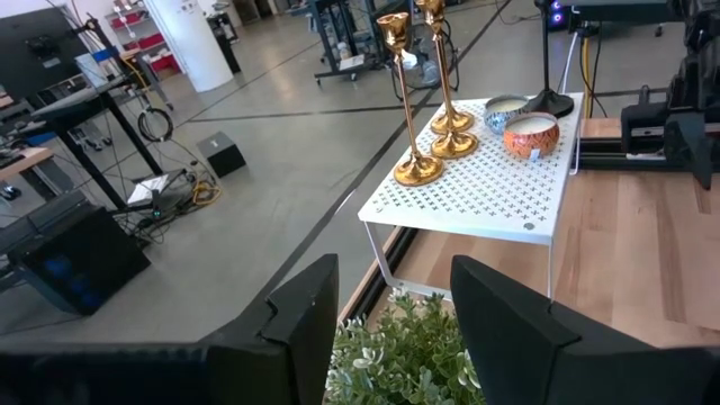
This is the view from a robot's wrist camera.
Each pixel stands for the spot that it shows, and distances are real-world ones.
From point (452, 194) to point (348, 110) it is 11.5 feet.
The estimated depth of point (81, 277) from the camera is 7.8 feet.
Of point (52, 28) and point (444, 195), the one sitting further away is point (52, 28).
The photo places point (52, 224) at a depth of 7.7 feet.
The photo places point (348, 110) at a depth of 12.5 feet.
